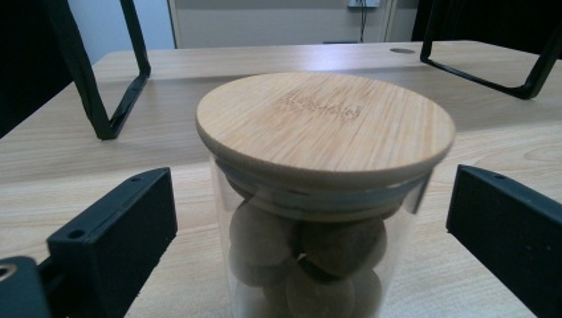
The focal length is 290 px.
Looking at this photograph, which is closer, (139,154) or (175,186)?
(175,186)

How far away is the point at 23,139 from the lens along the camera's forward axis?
26.1 cm

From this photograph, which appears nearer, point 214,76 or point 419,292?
point 419,292

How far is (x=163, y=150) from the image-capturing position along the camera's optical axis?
0.786 ft

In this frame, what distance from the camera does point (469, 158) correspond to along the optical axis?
228 millimetres

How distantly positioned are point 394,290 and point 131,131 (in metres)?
0.254

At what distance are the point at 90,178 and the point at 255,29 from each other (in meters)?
1.531

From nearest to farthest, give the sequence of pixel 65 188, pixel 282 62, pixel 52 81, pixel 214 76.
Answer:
1. pixel 65 188
2. pixel 214 76
3. pixel 282 62
4. pixel 52 81

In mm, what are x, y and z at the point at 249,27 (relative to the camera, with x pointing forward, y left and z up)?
(1546, 169, 713)

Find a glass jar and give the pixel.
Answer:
(316, 219)

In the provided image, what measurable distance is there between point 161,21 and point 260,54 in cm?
113.8

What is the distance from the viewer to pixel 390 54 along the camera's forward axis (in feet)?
1.992

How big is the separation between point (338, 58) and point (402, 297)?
0.496 m

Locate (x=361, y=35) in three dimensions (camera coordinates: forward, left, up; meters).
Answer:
(1.688, -0.471, 0.732)

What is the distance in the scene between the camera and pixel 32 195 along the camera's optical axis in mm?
192

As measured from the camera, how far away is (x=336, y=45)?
2.284 feet

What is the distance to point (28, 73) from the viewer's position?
1225mm

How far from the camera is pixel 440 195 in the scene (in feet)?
0.634
